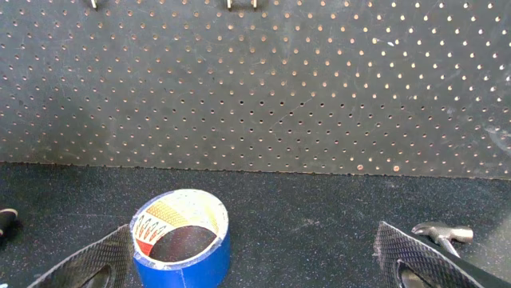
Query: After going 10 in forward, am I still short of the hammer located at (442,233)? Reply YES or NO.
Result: NO
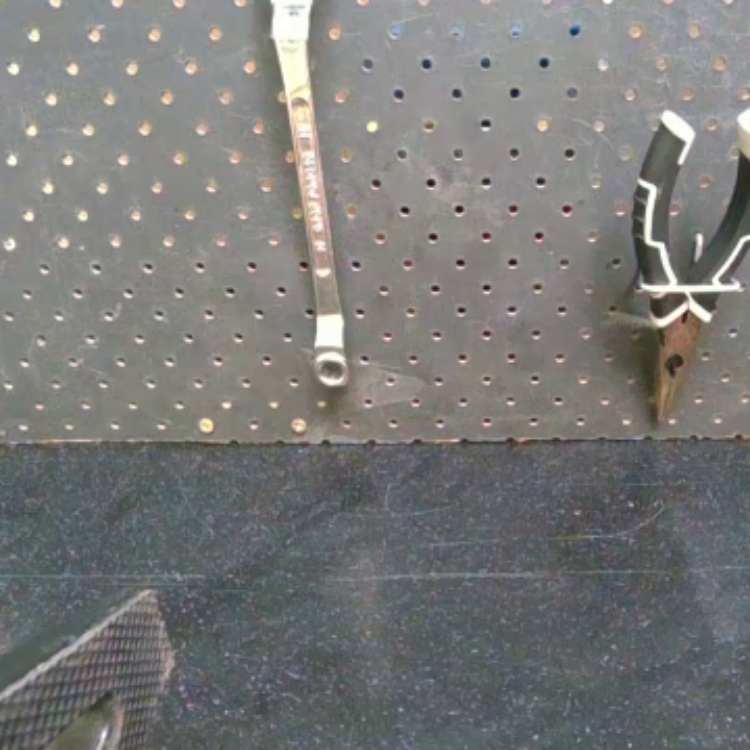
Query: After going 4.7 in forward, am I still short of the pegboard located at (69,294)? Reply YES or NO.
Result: YES
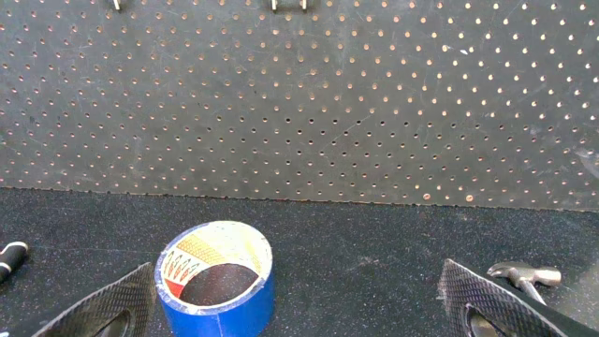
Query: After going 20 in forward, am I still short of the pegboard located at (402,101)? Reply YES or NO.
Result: NO
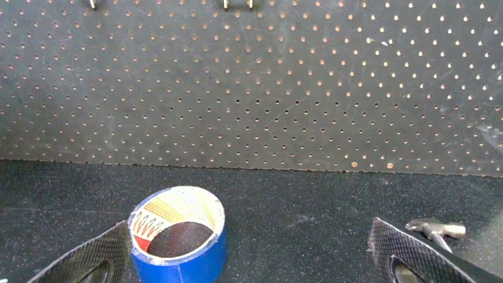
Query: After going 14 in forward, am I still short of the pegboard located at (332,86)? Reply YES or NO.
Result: NO
